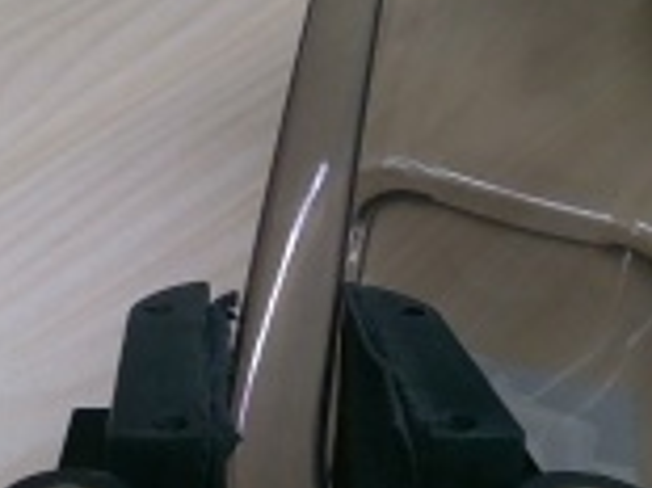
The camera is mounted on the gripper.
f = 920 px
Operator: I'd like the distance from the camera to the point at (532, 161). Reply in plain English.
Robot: Its depth is about 0.313 m.
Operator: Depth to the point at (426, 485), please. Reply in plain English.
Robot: Approximately 0.078 m.
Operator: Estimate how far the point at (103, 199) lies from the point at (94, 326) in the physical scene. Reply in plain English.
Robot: That's roughly 0.046 m.
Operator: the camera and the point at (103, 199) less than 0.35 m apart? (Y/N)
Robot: Y
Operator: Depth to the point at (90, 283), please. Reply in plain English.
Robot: The camera is 0.250 m from the point at (90, 283).
